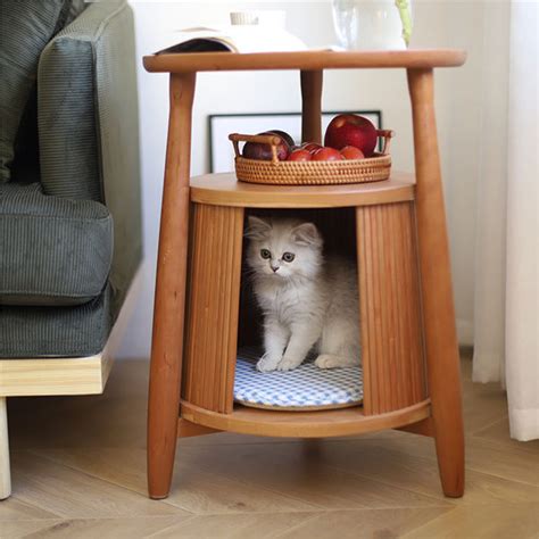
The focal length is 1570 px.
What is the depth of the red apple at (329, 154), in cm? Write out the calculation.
Opposite edges: (311, 156), (343, 156)
Actual span ≈ 4.5 cm
Span in pixels = 343 − 311 = 32 px
Depth = focal length × actual span / span in pixels = 1570 × 4.5 / 32 = 220.8 cm
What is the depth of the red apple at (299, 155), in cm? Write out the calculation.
Opposite edges: (288, 156), (311, 156)
Actual span ≈ 3.3 cm
Span in pixels = 311 − 288 = 23 px
Depth = focal length × actual span / span in pixels = 1570 × 3.3 / 23 = 225.3 cm
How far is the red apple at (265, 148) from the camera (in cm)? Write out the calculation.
Opposite edges: (242, 147), (292, 147)
Actual span ≈ 7.0 cm
Span in pixels = 292 − 242 = 50 px
Depth = focal length × actual span / span in pixels = 1570 × 7.0 / 50 = 219.8 cm
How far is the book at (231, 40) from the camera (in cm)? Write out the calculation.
Opposite edges: (160, 49), (307, 48)
Actual span ≈ 19.6 cm
Span in pixels = √((307 − 160)² + (49 − 48)²) = 147 px
Depth = focal length × actual span / span in pixels = 1570 × 19.6 / 147 = 209.3 cm
